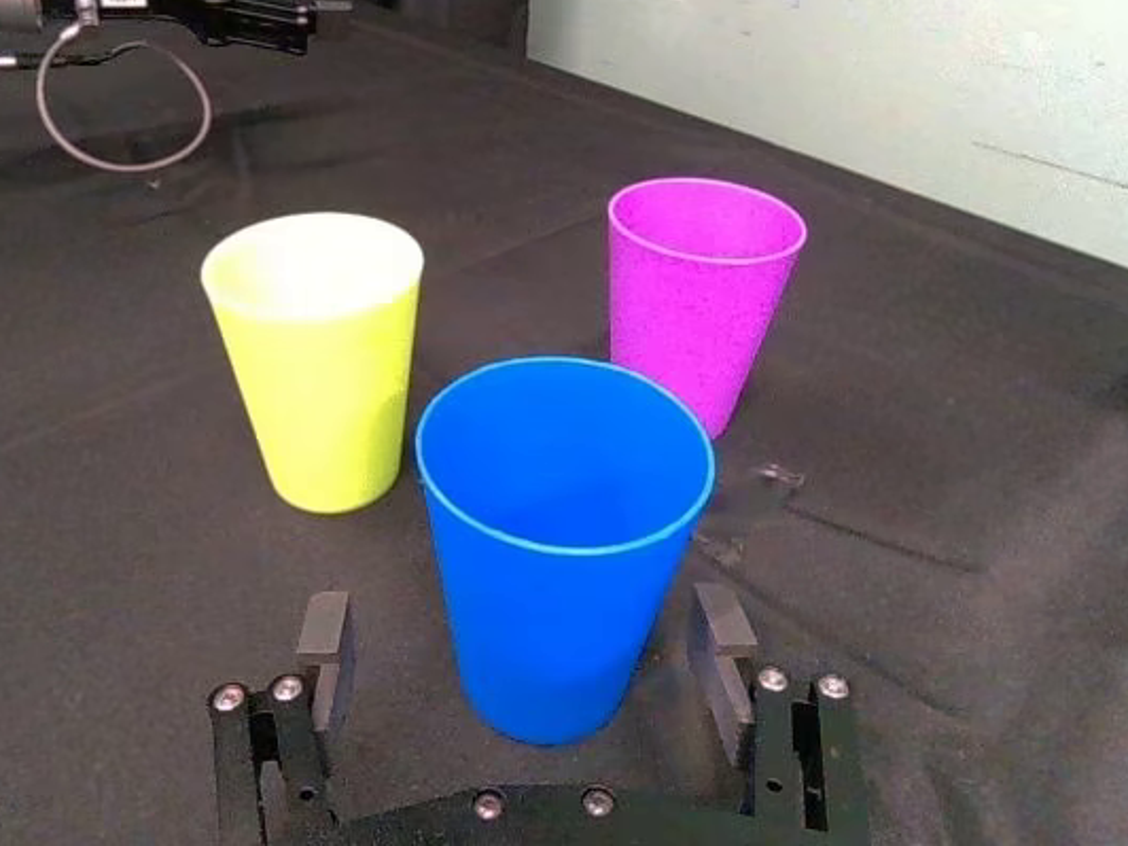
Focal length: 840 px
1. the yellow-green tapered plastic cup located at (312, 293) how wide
0.052 m.
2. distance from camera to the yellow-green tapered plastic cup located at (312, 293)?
0.275 m.
